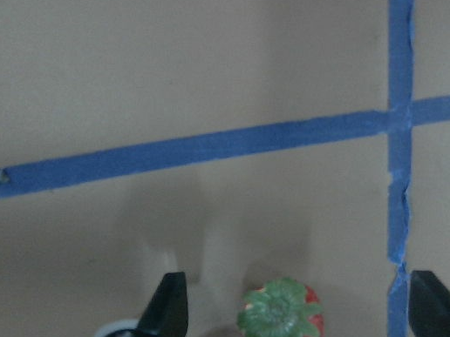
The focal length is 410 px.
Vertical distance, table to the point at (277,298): 1.8 cm
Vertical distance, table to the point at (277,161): 0.0 cm
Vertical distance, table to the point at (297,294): 1.8 cm
